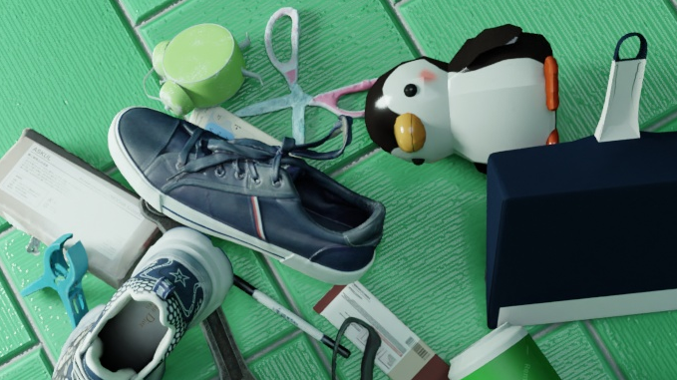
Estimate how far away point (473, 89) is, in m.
0.837
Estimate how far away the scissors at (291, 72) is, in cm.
96.5
